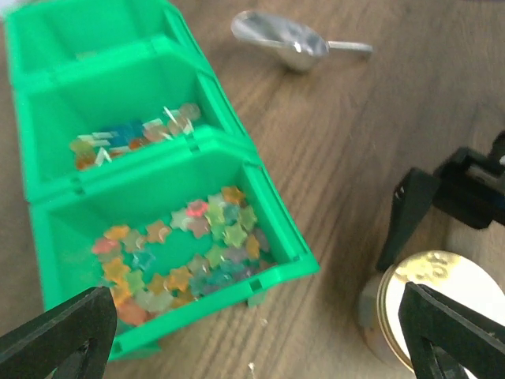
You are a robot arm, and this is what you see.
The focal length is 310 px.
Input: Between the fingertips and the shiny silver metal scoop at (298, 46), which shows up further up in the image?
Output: the shiny silver metal scoop at (298, 46)
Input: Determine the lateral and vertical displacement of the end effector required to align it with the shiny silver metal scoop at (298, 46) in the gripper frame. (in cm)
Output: 4.6 cm right, 7.4 cm up
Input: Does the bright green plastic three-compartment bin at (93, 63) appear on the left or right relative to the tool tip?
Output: left
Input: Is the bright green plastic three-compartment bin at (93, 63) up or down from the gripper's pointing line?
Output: up
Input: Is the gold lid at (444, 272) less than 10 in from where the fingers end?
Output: yes
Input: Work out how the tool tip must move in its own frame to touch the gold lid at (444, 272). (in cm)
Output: 12.7 cm right, 6.4 cm down, 9.4 cm forward
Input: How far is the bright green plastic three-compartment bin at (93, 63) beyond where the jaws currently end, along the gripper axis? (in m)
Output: 0.230 m
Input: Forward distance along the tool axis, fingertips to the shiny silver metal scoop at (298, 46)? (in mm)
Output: 300 mm
